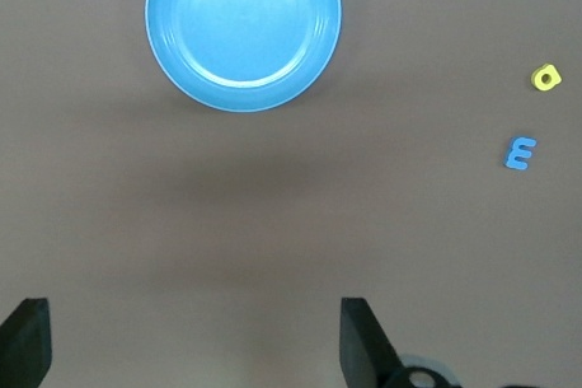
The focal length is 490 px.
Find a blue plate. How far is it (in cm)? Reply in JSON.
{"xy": [244, 9], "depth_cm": 51.2}
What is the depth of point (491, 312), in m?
0.601
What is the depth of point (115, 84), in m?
0.541
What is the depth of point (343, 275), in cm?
59.3
